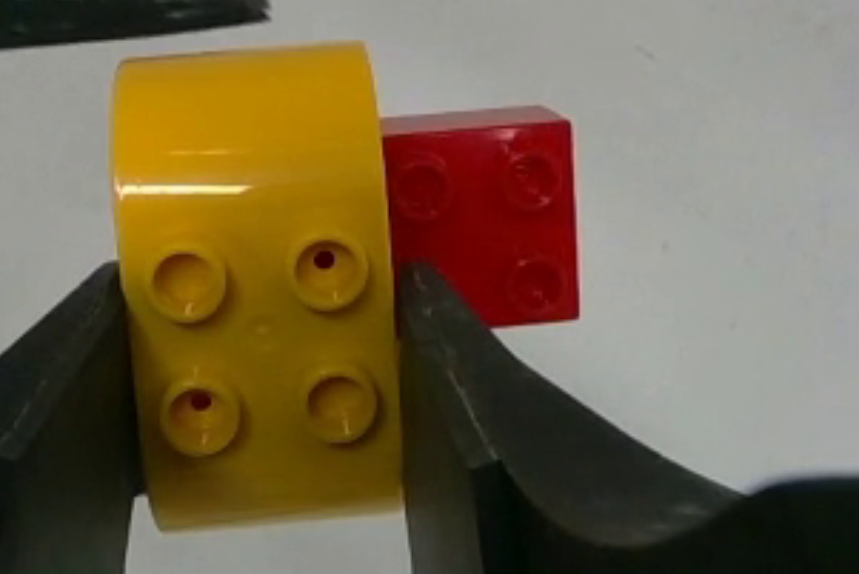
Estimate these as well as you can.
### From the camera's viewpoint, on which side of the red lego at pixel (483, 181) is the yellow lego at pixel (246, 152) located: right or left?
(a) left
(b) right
(a)

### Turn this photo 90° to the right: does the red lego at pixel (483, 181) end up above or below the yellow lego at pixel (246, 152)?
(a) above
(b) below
(b)

